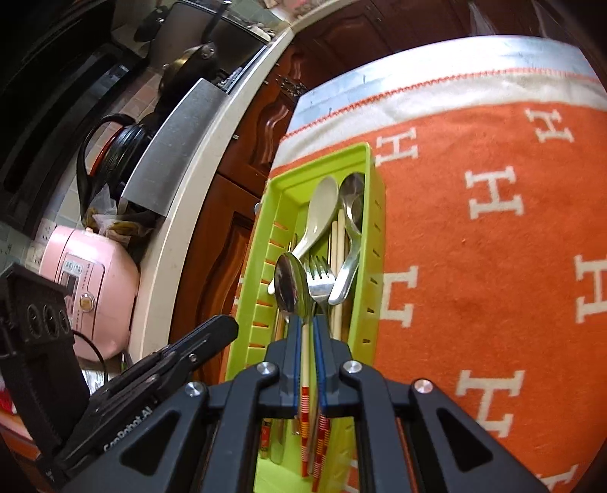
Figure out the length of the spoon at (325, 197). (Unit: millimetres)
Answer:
I'd guess 76 millimetres.
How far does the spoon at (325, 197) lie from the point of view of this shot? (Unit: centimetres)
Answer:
The camera is 21.1 centimetres from the spoon at (325, 197).
